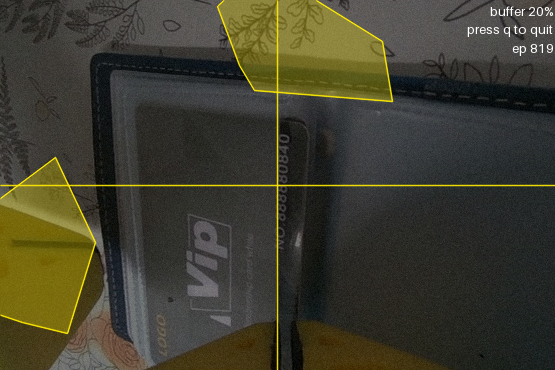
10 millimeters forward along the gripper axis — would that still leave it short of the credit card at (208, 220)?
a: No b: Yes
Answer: b
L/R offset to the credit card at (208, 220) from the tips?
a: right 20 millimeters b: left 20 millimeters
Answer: b
